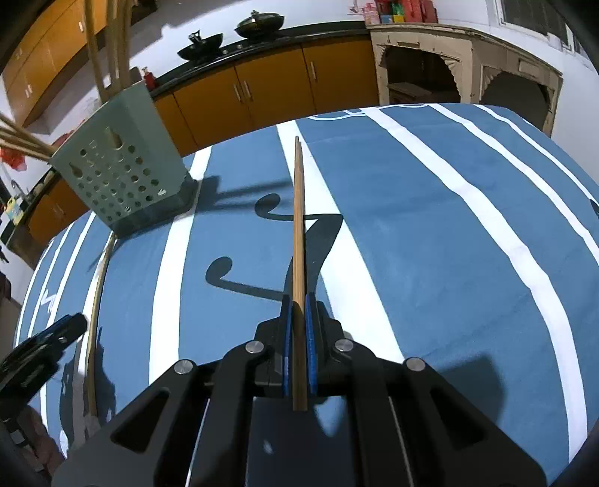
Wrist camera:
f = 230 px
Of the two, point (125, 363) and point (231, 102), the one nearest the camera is point (125, 363).
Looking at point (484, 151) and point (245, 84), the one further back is point (245, 84).
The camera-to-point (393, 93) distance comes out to 37.9 inches.
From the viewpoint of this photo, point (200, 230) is 7.8 inches away.
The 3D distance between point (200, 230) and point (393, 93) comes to 48.9 inches.
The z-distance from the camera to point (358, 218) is 6.6 inches.
